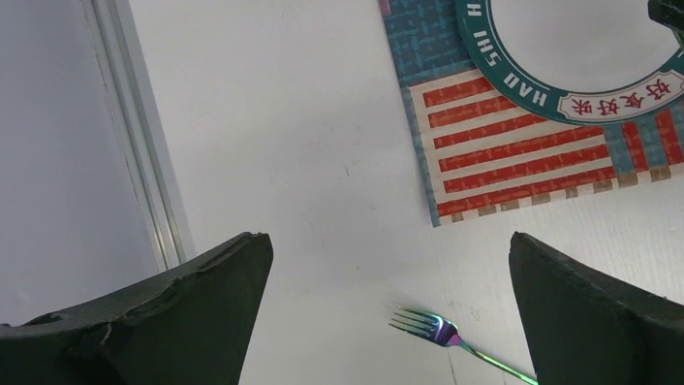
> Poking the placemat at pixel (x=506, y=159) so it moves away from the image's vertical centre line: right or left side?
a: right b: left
b
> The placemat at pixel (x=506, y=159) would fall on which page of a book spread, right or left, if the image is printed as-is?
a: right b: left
a
